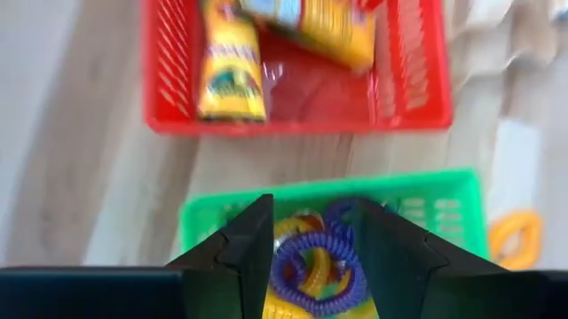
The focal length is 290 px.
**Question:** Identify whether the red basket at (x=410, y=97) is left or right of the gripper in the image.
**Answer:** Right.

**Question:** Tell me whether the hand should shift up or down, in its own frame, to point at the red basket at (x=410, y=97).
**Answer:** Up.

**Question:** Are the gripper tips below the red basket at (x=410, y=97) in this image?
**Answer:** Yes.

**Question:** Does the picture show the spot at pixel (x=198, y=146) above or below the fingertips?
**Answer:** Above.

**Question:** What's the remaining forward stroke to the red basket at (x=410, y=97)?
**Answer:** 0.080 m.

